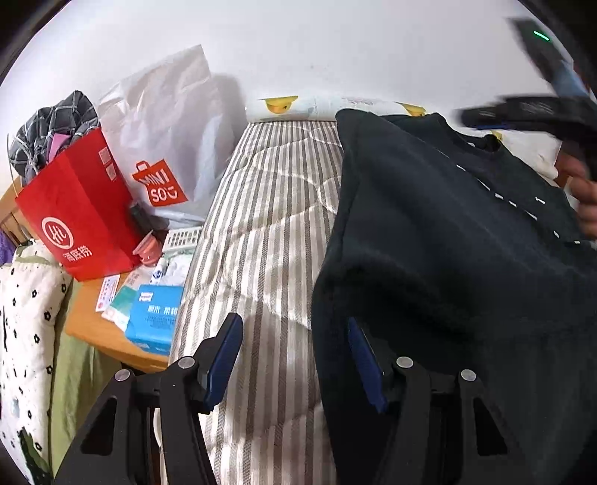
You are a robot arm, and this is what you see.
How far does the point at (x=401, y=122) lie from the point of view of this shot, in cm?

28.4

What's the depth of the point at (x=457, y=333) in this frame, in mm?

105

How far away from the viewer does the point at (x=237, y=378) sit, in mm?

111

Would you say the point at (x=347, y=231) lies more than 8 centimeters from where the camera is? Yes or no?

yes

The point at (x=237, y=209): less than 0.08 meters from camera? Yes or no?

no

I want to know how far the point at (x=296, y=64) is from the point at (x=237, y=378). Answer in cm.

44.5

